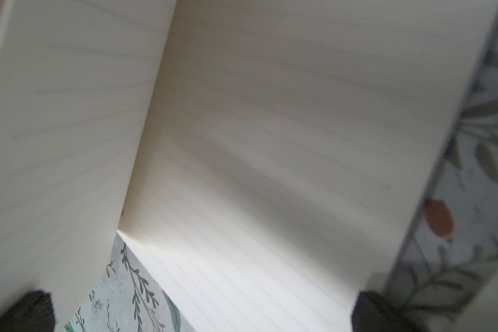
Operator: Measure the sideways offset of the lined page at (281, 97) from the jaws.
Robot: Right 2.8 cm
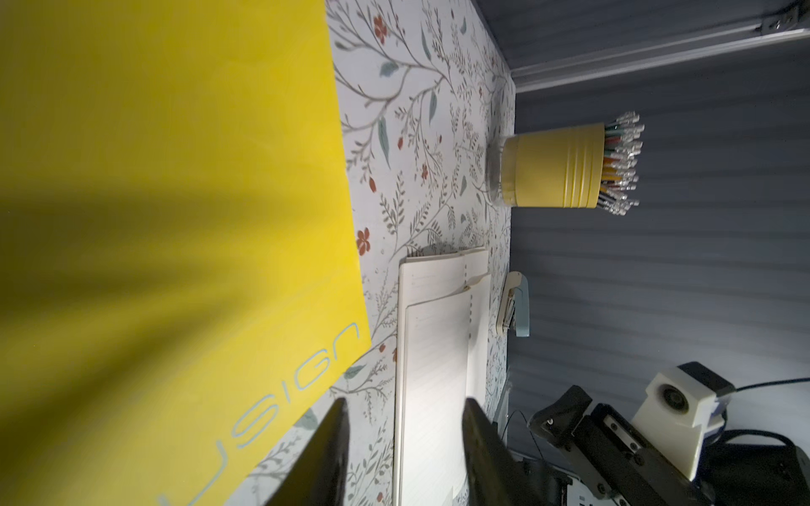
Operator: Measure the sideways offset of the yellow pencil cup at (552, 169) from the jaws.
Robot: Right 21.4 cm
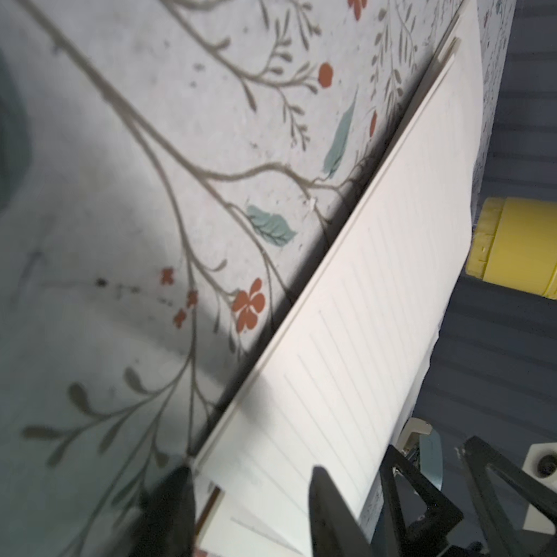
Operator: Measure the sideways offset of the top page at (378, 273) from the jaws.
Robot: Right 5.4 cm
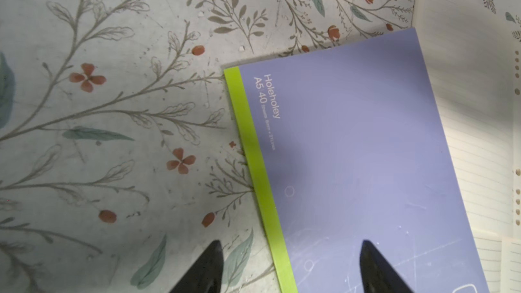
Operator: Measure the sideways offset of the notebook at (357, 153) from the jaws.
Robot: Right 5.0 cm
